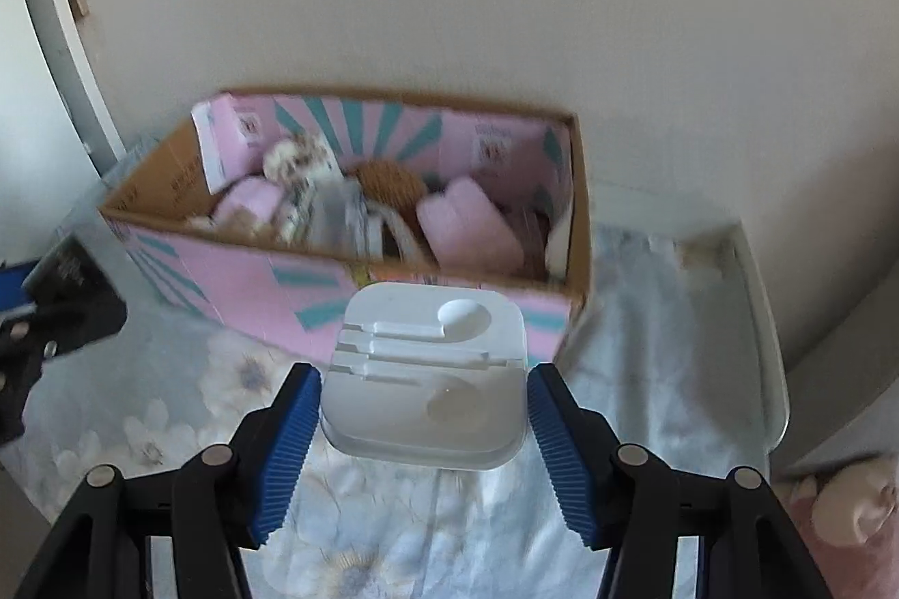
the white plastic holder grip opening: 0.056 metres.
lens-to-white plastic holder distance: 0.116 metres.
the floral cloth camera distance: 0.176 metres.
the table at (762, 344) to the white plastic holder at (424, 372) straight line: 0.279 metres.
